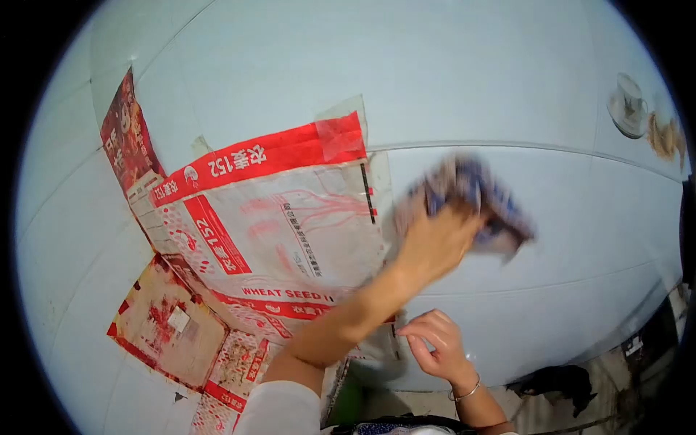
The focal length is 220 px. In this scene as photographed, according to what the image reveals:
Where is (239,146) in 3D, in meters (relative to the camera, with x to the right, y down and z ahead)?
(-0.176, -0.126, 0.283)

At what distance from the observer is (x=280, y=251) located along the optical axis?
0.40 meters

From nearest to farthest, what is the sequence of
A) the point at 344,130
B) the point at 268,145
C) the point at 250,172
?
the point at 344,130
the point at 268,145
the point at 250,172

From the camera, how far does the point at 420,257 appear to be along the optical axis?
28.1cm

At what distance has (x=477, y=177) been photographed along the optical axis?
0.22 m

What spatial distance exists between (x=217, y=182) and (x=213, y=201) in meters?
0.05

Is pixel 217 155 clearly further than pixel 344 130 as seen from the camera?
Yes

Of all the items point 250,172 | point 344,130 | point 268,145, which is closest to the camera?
point 344,130

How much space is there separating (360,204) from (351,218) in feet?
0.09

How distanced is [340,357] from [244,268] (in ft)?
1.09

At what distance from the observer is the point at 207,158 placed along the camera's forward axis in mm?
303

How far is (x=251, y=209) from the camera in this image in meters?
0.35

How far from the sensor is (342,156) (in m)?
0.27

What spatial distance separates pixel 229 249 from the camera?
45.0 centimetres

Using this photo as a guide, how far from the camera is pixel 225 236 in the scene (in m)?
0.43

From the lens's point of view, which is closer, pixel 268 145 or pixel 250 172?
pixel 268 145

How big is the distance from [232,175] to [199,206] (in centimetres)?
14.8

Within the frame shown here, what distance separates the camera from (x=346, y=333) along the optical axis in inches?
10.85

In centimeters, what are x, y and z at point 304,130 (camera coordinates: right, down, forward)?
(-6.5, -12.4, 25.1)

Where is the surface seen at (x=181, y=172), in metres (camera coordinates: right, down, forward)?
(-0.347, -0.115, 0.330)

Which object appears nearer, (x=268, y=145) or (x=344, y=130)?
(x=344, y=130)

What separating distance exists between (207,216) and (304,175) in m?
0.26

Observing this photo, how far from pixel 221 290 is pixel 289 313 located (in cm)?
23.2
